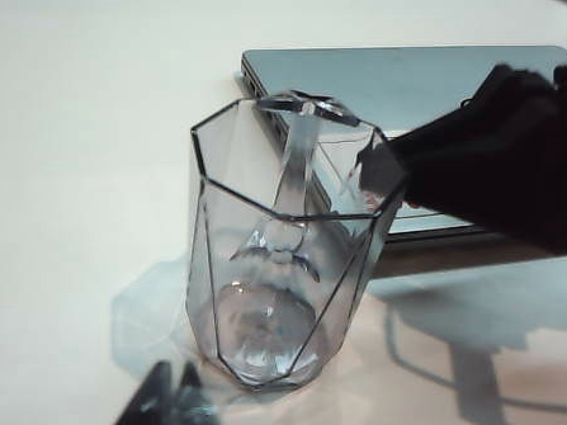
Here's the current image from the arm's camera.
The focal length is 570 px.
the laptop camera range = 45.0 centimeters
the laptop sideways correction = Right by 13.7 centimeters
